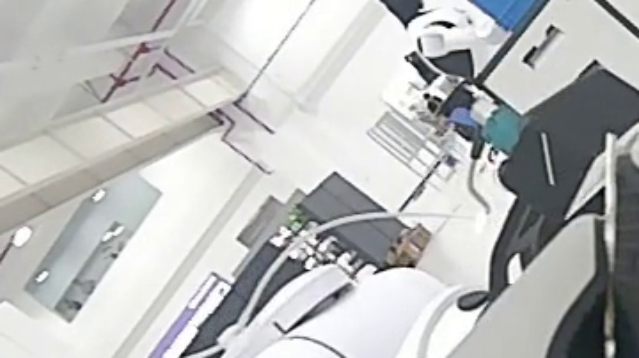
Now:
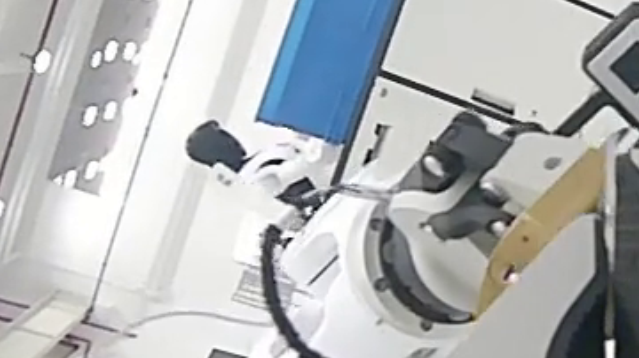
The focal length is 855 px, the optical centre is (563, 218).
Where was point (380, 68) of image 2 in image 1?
out of view
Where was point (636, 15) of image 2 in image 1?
moved
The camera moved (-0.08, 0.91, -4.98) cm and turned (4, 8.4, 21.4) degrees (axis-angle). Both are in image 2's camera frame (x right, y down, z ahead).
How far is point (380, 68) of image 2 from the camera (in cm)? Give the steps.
Same point in image 1: out of view, so can't triangulate
Depth: about 204.8 cm
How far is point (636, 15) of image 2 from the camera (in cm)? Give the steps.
Same point in image 1: it moved, so can't triangulate
Depth: about 33.9 cm
